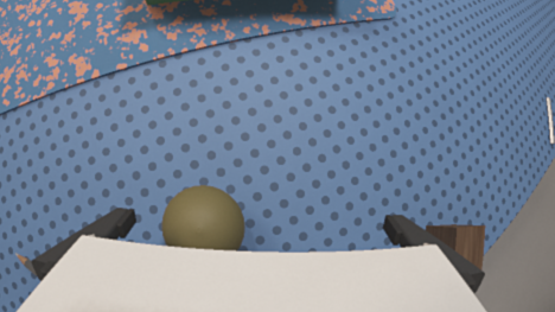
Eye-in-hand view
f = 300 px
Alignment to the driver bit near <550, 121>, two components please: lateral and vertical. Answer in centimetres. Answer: To face the driver bit near <550, 121> head-on, the hand should translate 33 cm to the right and 3 cm up.
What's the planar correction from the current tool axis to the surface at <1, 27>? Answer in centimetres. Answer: Getting the TCP in line with the surface at <1, 27> takes 24 cm to the left and 11 cm up.
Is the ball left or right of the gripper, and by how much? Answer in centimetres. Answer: Lining my fingers up with the ball takes a sideways move of 3 cm to the left.
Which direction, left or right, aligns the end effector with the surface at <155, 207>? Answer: In this image, the surface at <155, 207> sits on the gripper's left.
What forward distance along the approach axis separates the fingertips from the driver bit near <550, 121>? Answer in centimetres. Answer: Ignoring sideways offset, the driver bit near <550, 121> is ahead of the fingertips along the gripper's pointing direction by 12 cm.
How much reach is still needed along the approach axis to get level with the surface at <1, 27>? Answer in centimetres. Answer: The surface at <1, 27> lies ahead of the gripper tips, along the gripper axis, by 10 cm.
